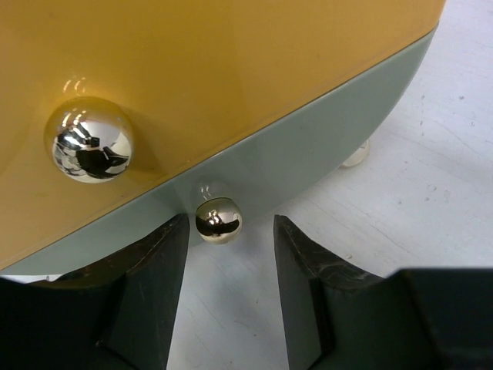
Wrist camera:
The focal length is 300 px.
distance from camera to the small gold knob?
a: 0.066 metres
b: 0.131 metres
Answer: b
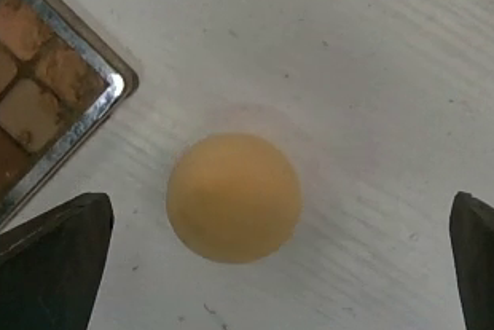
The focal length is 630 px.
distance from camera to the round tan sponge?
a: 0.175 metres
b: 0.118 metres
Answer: a
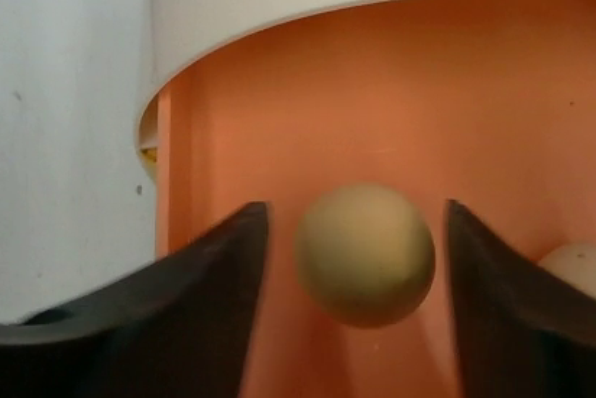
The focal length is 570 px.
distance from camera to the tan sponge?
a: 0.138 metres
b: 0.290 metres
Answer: a
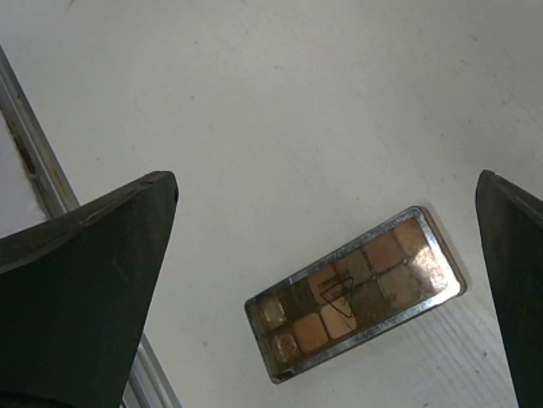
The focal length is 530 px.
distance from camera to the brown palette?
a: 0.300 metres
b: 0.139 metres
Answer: a
